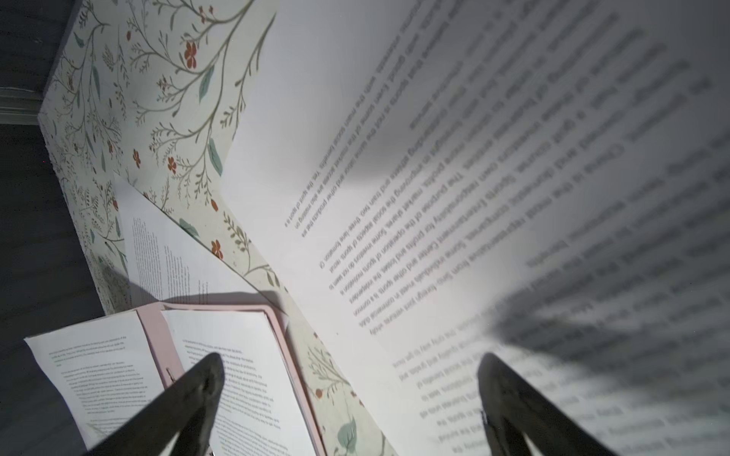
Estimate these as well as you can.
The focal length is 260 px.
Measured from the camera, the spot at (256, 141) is fifteen centimetres away.
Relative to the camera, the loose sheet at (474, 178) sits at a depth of nine centimetres.
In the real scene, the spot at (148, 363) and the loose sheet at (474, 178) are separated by forty-two centimetres, point to point.
